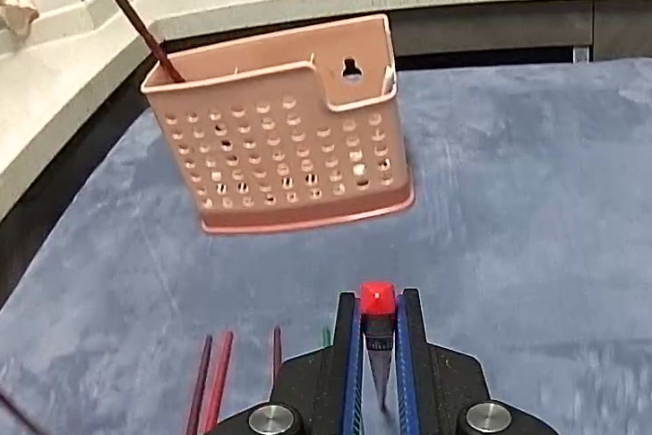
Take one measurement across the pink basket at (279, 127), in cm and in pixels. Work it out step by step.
True size ≈ 16.0 cm
Edges: (261, 36), (294, 228)
Apparent size = √((294 - 261)² + (228 - 36)²) = 195 px
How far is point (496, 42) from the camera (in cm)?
80.8
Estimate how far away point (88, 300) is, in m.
0.428
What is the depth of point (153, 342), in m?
0.384
